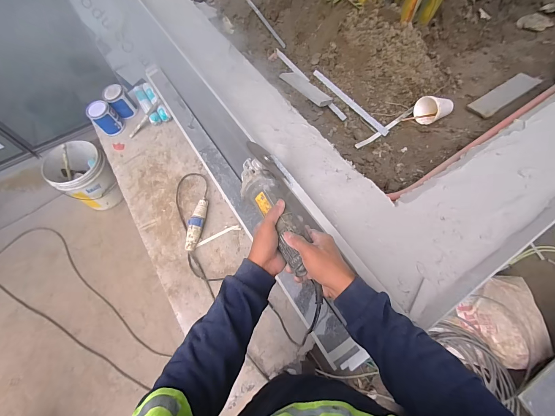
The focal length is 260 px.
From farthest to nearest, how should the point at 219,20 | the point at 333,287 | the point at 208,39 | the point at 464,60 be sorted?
the point at 219,20 > the point at 464,60 > the point at 208,39 > the point at 333,287

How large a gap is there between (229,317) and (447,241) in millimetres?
421

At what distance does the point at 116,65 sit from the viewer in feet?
4.76

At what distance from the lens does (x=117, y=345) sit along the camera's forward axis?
4.604 feet

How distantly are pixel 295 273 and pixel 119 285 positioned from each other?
1.47 metres

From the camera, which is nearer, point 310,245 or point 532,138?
point 310,245

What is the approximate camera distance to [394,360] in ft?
1.07

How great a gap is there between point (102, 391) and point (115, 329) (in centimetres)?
28.9

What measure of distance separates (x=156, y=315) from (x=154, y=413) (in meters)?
1.30

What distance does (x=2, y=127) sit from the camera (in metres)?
1.50

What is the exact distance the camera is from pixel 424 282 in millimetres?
460

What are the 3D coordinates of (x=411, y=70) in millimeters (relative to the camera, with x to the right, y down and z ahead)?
(423, -435, 833)

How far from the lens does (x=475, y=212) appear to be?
0.53 metres

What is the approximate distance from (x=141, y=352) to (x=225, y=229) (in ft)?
3.03

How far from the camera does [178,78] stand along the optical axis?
4.329ft

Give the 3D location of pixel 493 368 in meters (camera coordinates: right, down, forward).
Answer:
(0.962, 0.717, 1.176)

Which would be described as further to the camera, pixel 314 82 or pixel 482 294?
pixel 482 294

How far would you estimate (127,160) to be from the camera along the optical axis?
1.21 metres

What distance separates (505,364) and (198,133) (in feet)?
5.52

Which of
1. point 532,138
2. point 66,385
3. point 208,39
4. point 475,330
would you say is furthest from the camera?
point 66,385

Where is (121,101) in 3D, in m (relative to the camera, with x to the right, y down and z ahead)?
(-0.746, -0.513, 1.267)

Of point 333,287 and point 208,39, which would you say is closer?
point 333,287

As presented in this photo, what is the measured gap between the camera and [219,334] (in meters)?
0.38
